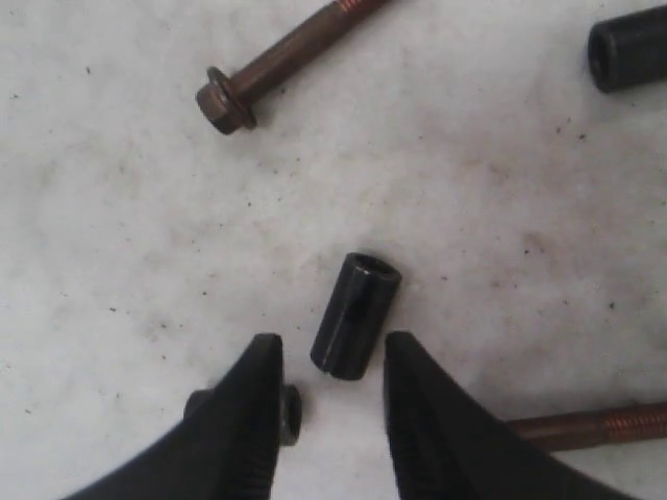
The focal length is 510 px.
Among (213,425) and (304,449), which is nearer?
(213,425)

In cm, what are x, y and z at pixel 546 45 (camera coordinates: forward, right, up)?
(13.8, 5.7, 4.9)

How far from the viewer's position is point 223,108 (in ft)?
0.464

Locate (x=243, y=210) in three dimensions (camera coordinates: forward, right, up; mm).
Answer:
(161, -29, 5)

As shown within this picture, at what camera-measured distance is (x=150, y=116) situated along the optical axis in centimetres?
16.1

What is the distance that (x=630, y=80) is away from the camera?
0.410ft

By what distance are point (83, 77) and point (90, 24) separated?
1.6 centimetres

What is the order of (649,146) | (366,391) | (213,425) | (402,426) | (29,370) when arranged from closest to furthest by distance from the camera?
(213,425) < (402,426) < (649,146) < (366,391) < (29,370)

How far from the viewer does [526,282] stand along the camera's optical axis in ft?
0.488

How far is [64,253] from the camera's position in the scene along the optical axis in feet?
0.573

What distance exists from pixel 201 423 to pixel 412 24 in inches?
4.58

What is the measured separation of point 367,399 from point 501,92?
102 millimetres

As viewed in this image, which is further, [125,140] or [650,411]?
[125,140]

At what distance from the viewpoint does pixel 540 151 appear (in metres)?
0.143

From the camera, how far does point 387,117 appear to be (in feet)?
0.488

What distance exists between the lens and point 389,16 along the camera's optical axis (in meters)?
0.144

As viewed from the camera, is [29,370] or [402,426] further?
[29,370]

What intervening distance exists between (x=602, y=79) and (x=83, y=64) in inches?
5.98

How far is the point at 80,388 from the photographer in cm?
18.2

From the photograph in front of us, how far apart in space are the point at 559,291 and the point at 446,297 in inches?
1.24

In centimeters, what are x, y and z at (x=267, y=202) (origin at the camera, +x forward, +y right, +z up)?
(15.9, -2.1, 0.7)

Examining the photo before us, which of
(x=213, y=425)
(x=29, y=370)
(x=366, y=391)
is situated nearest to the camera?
(x=213, y=425)

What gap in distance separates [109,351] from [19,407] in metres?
0.045
